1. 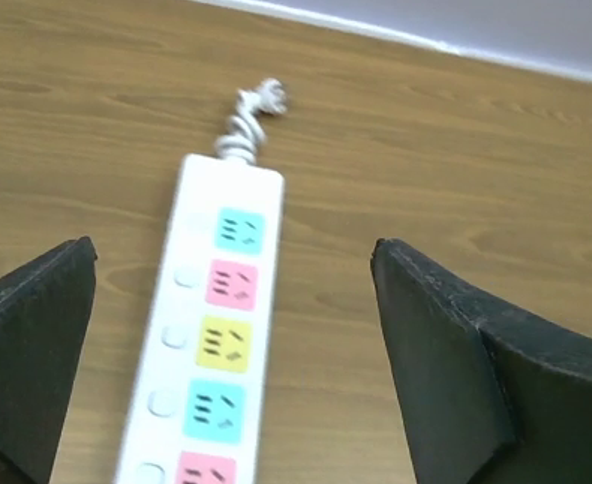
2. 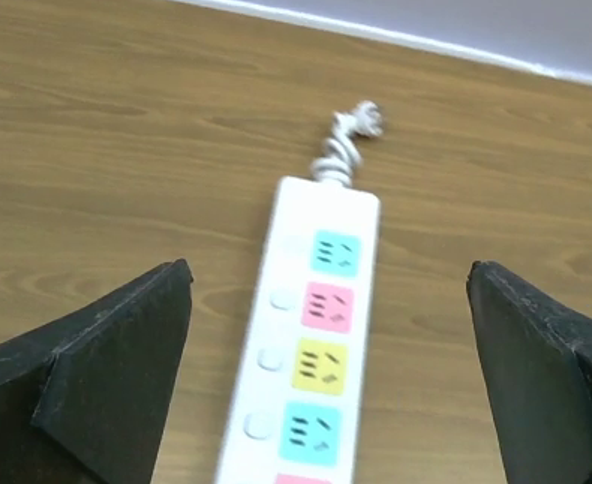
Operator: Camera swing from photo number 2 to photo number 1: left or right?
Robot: right
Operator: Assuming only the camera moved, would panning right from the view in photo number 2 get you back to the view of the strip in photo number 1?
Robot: yes
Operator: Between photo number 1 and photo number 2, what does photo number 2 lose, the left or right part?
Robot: right
